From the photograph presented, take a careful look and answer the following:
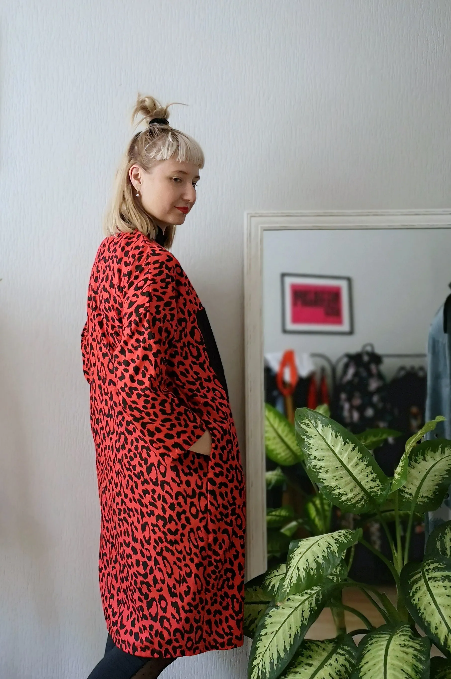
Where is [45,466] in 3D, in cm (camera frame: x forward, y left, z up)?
(158, 52, -37)

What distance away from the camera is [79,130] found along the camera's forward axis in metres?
1.63

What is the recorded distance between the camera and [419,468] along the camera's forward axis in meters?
1.21

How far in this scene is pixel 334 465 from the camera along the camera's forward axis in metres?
1.17

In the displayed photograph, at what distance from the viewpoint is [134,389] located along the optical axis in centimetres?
110

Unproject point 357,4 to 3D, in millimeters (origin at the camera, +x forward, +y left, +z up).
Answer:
(1657, -403, 1018)

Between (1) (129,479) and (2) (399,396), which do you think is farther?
(2) (399,396)

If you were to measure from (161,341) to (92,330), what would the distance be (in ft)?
0.89

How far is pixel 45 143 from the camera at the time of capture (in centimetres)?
163

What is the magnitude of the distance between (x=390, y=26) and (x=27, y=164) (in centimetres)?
117

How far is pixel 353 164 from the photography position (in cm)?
164

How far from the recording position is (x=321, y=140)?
1.64m

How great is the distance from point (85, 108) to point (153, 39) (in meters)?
0.29

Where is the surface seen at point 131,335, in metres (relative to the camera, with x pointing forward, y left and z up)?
(1.10, 0.19, 0.01)

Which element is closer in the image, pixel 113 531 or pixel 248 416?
pixel 113 531

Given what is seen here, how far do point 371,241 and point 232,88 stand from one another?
62cm

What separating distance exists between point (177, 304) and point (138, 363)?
16 centimetres

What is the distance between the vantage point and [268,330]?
5.19 ft

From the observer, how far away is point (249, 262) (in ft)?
5.19

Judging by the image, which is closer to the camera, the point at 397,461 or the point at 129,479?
the point at 129,479

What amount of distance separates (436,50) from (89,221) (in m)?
1.16
